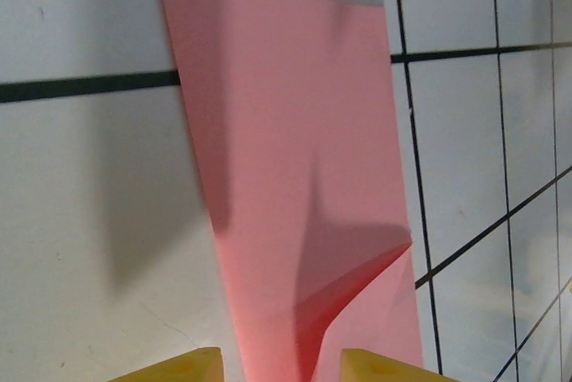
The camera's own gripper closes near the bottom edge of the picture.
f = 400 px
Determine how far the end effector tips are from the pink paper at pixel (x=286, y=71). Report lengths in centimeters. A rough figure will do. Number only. 9
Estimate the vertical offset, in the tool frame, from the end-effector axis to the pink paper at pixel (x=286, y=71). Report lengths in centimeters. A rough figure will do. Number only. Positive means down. -6
